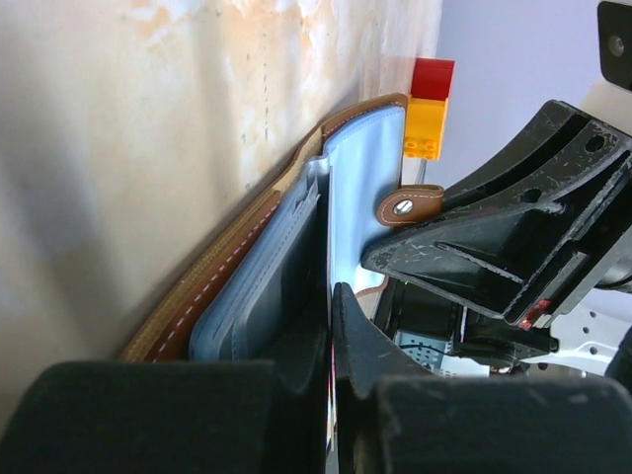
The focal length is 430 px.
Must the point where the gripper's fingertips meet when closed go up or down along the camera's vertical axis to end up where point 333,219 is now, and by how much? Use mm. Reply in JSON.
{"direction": "up", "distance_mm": 25}

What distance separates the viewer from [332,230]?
14.6 centimetres

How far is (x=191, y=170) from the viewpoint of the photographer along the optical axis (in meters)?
0.08

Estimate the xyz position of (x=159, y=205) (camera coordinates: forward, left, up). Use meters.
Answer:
(0.070, 0.025, 0.005)

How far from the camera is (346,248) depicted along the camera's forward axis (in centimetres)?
17.7

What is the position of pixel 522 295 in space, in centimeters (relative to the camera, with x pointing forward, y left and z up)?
(20.6, -10.2, -2.9)

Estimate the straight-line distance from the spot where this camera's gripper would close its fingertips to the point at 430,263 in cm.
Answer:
7.7

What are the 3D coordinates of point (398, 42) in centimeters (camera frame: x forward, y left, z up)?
(25.6, -5.0, 11.8)

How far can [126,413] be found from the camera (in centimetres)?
3.2

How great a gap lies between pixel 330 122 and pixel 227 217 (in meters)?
0.07

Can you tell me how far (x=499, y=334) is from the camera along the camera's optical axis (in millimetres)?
392

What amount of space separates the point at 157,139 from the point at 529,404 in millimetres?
61

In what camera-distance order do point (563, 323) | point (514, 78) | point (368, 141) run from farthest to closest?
1. point (514, 78)
2. point (563, 323)
3. point (368, 141)

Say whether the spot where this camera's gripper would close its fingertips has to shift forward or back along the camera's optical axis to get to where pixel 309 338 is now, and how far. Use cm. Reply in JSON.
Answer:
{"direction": "back", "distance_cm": 5.4}

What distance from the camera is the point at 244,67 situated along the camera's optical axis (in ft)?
0.29

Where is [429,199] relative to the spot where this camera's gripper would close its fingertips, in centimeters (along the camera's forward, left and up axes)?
(4.3, -4.5, 3.6)

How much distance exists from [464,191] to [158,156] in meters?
0.17

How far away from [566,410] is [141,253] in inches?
2.38

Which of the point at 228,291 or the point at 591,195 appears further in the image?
the point at 591,195

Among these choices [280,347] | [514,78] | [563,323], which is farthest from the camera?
[514,78]

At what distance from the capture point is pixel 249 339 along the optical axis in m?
0.09

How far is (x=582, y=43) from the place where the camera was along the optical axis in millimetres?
515

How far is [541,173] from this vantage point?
0.616 ft

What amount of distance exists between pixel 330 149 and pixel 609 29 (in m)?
0.15

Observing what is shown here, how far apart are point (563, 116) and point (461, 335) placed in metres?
0.26

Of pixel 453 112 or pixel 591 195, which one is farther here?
pixel 453 112

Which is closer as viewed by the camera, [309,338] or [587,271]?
[309,338]
